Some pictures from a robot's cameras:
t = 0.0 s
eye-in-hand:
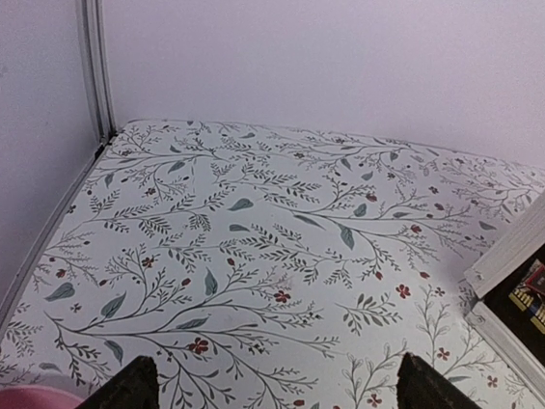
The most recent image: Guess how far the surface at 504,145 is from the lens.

558 millimeters

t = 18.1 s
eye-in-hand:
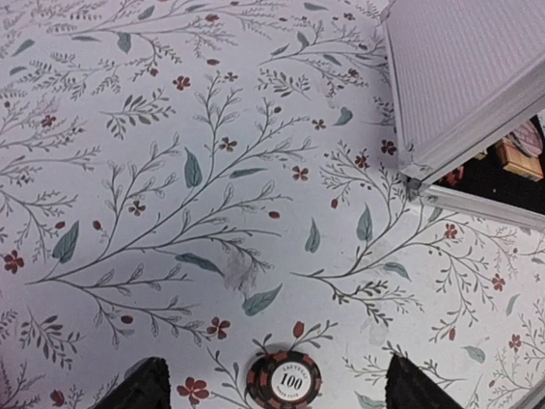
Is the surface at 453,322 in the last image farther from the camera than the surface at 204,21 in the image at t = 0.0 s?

no

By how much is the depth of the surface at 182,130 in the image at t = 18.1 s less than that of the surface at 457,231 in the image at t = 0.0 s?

137 millimeters

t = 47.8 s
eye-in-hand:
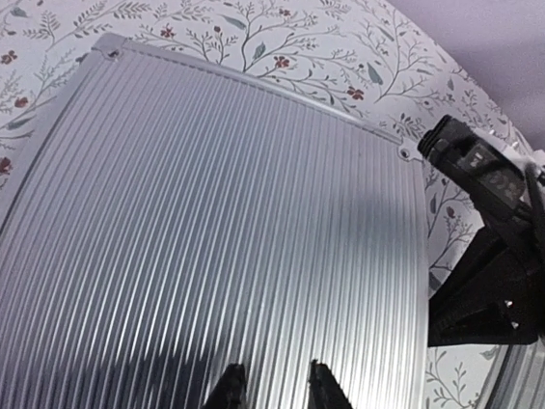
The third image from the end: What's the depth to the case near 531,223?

211 millimeters

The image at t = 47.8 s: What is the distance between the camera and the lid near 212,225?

127 millimeters

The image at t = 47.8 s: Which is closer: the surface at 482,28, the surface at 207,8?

the surface at 207,8

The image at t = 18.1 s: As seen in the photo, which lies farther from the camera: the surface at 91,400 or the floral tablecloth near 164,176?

the floral tablecloth near 164,176

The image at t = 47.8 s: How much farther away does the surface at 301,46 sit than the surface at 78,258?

194 millimeters

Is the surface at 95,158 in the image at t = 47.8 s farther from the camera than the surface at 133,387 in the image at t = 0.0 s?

yes

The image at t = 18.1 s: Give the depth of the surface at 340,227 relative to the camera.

248 millimeters

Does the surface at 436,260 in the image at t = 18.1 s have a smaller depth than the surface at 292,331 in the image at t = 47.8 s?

no

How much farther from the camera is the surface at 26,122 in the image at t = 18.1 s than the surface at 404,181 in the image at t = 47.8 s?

60 millimeters

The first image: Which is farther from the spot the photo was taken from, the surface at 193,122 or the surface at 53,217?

the surface at 193,122

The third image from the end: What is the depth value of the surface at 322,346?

265 millimeters

